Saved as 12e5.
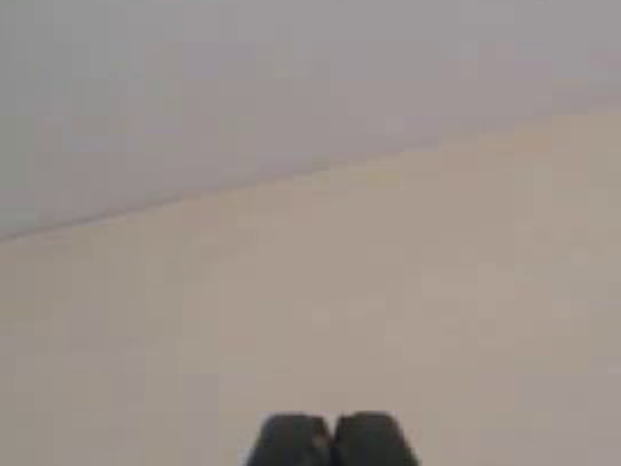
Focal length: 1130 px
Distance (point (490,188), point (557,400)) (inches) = 7.9
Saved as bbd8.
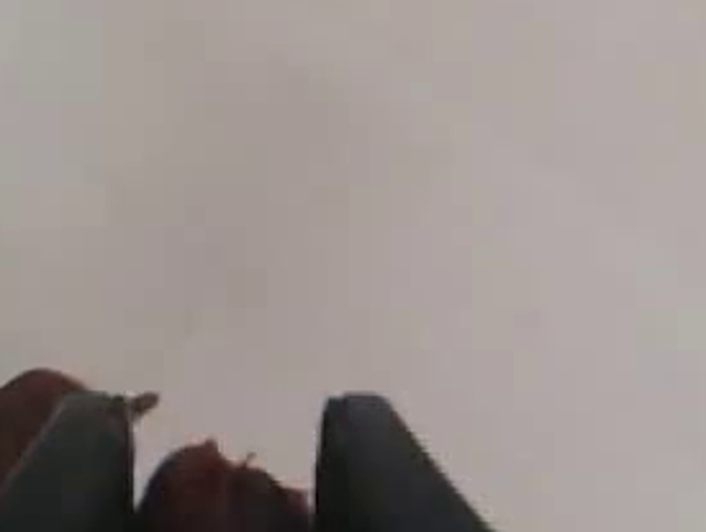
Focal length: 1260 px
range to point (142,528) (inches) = 4.4
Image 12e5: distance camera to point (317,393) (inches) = 19.6
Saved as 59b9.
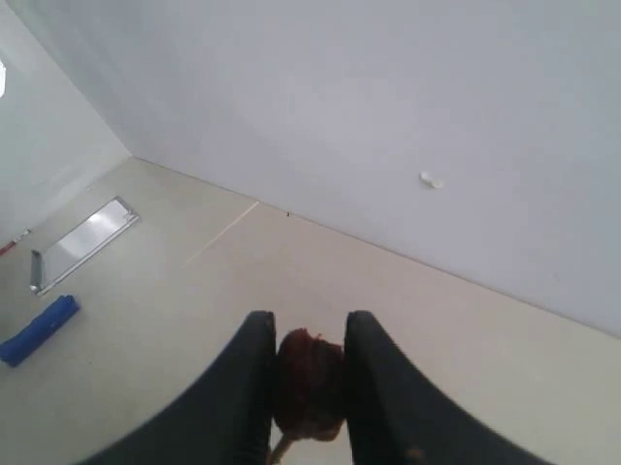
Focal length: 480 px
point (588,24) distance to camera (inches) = 8.3
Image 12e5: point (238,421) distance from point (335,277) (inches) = 4.5
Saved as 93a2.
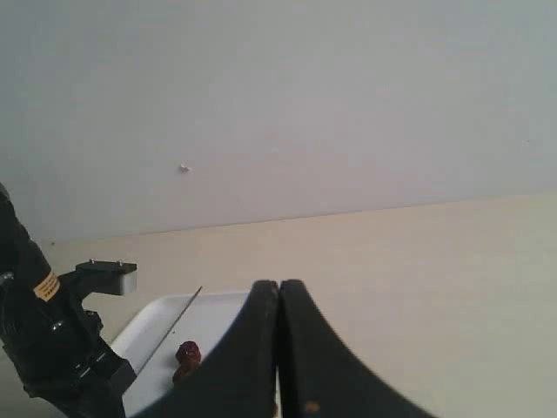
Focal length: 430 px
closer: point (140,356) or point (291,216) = point (140,356)
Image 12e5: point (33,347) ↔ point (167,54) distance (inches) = 7.8
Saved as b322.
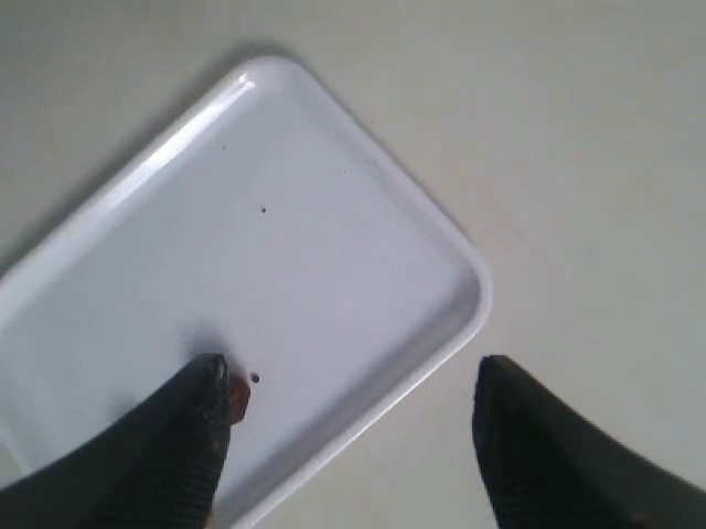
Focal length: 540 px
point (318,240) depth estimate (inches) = 11.4
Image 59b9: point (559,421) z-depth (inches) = 12.8
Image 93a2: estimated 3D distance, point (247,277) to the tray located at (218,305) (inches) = 2.8
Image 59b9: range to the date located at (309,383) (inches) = 4.2
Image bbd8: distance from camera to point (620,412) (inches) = 13.6
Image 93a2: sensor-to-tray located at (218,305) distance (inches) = 21.0
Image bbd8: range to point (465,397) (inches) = 14.6
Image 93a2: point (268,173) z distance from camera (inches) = 29.4
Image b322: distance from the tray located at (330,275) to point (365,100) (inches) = 3.9
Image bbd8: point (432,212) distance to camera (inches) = 16.3
